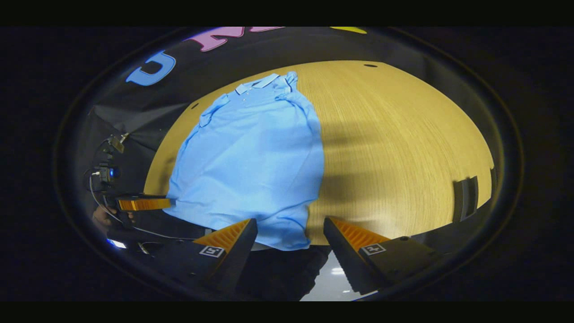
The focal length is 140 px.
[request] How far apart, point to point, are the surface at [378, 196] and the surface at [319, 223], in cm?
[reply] about 9 cm
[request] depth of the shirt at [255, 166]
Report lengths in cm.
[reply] about 22 cm
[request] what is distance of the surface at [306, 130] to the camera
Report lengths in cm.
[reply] about 23 cm
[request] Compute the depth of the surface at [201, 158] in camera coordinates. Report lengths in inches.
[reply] about 11 in
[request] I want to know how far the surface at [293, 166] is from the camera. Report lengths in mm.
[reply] about 203 mm
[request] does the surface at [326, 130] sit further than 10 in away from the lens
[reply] no
